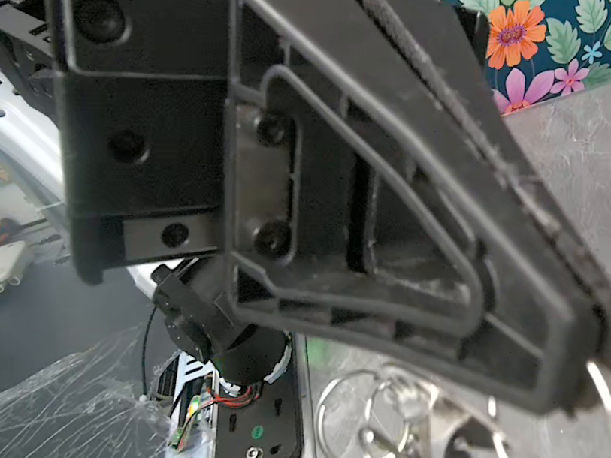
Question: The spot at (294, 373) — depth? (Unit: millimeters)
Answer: Maybe 493mm.

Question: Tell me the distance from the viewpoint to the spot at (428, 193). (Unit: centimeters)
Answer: About 6.8cm.

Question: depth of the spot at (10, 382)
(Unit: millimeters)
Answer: Maybe 615mm.

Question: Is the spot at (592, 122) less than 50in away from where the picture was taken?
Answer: Yes.

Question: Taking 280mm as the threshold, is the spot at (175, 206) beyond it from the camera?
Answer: No.

